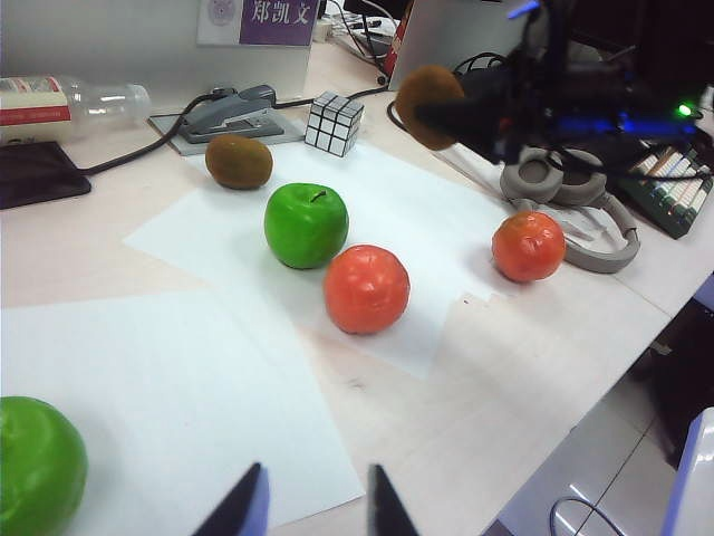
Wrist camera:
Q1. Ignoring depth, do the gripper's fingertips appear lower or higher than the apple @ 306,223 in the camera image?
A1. Lower.

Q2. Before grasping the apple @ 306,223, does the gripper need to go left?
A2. Yes.

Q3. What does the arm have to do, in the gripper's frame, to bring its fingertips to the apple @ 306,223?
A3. Left by 1.9 in; down by 4.1 in; forward by 13.7 in.

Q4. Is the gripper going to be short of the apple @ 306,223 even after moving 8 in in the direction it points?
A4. Yes.

